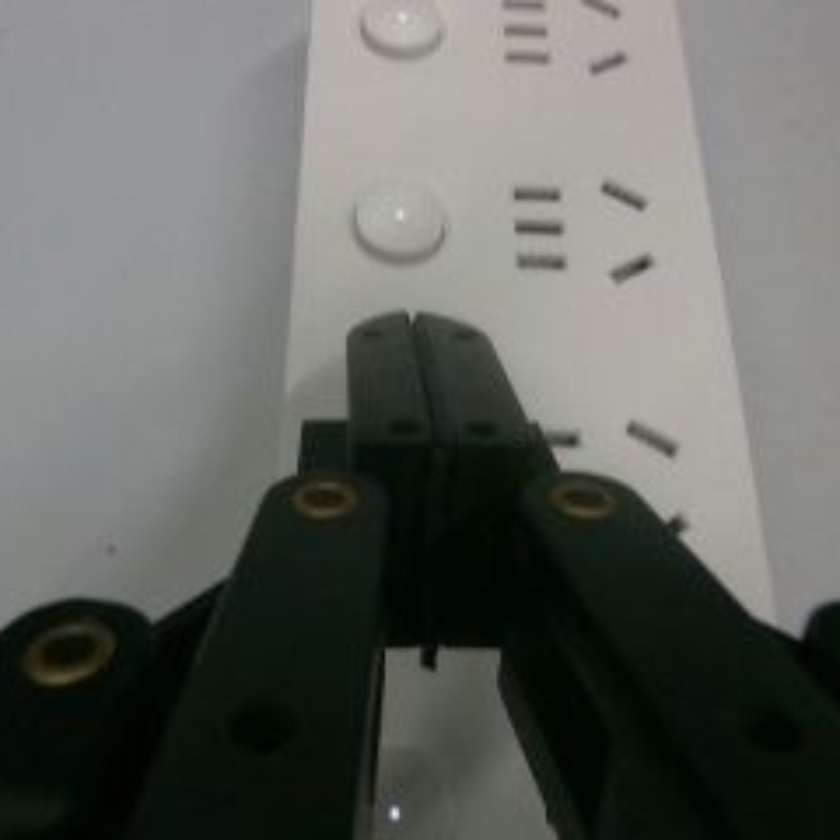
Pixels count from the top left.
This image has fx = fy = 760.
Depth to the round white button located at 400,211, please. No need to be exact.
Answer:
12 centimeters
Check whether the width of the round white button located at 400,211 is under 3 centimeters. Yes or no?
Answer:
Yes
